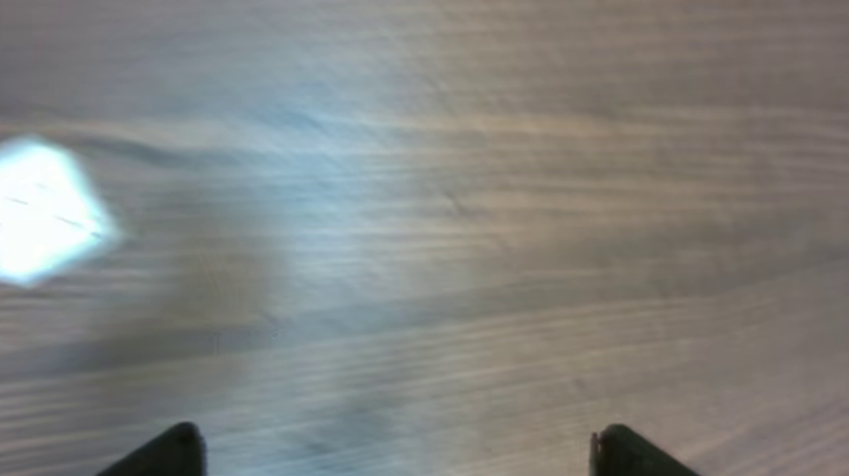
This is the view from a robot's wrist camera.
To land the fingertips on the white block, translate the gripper 3.9 in to the left, 1.3 in up and 2.1 in forward.
